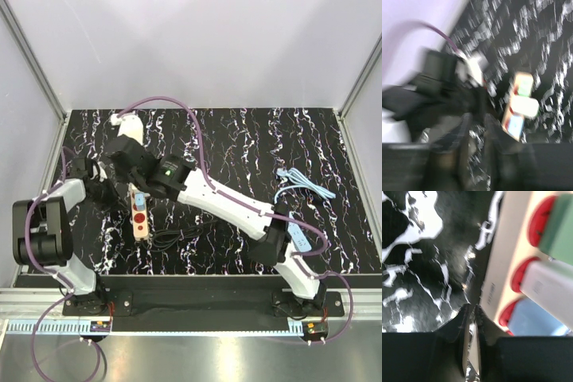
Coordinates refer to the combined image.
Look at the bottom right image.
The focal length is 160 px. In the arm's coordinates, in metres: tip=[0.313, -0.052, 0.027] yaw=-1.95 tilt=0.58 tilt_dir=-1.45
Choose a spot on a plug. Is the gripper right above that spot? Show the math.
Plug: at (557, 292)
Spot straight below the gripper: (464, 299)
Gap right in the picture ≈ 0.041 m
Gap up in the picture ≈ 0.037 m
Picture right, in the arm's axes = (cos(yaw), sin(yaw)) = (cos(-1.95), sin(-1.95)) = (-0.370, -0.929)
Picture up, in the arm's axes = (-sin(yaw), cos(yaw)) = (0.929, -0.370)
Move = gap right × picture right + gap up × picture up = 0.041 × (-0.370, -0.929) + 0.037 × (0.929, -0.370) = (0.019, -0.052) m
New position = tip + move = (0.313, -0.052) + (0.019, -0.052) = (0.332, -0.104) m
Distance to move = √(0.019² + (-0.052)²) = 0.055 m
Lined up (within 0.02 m)? 0.055 ≥ 0.02, so no
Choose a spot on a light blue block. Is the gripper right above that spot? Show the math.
Light blue block: at (533, 320)
Spot straight below the gripper: (464, 299)
Gap right in the picture ≈ 0.038 m
Gap up in the picture ≈ 0.002 m
Picture right, in the arm's axes = (cos(yaw), sin(yaw)) = (cos(-1.95), sin(-1.95)) = (-0.370, -0.929)
Picture up, in the arm's axes = (-sin(yaw), cos(yaw)) = (0.929, -0.370)
Move = gap right × picture right + gap up × picture up = 0.038 × (-0.370, -0.929) + 0.002 × (0.929, -0.370) = (-0.012, -0.036) m
New position = tip + move = (0.313, -0.052) + (-0.012, -0.036) = (0.301, -0.088) m
Distance to move = √((-0.012)² + (-0.036)²) = 0.038 m
Lined up (within 0.02 m)? 0.038 ≥ 0.02, so no
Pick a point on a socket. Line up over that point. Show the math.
Socket: at (505, 266)
Spot straight below the gripper: (464, 299)
Gap right in the picture ≈ 0.026 m
Gap up in the picture ≈ 0.043 m
Picture right, in the arm's axes = (cos(yaw), sin(yaw)) = (cos(-1.95), sin(-1.95)) = (-0.370, -0.929)
Picture up, in the arm's axes = (-sin(yaw), cos(yaw)) = (0.929, -0.370)
Move = gap right × picture right + gap up × picture up = 0.026 × (-0.370, -0.929) + 0.043 × (0.929, -0.370) = (0.030, -0.040) m
New position = tip + move = (0.313, -0.052) + (0.030, -0.040) = (0.343, -0.092) m
Distance to move = √(0.030² + (-0.040)²) = 0.050 m
Lined up before the move (within 0.02 m)? 0.050 ≥ 0.02, so no
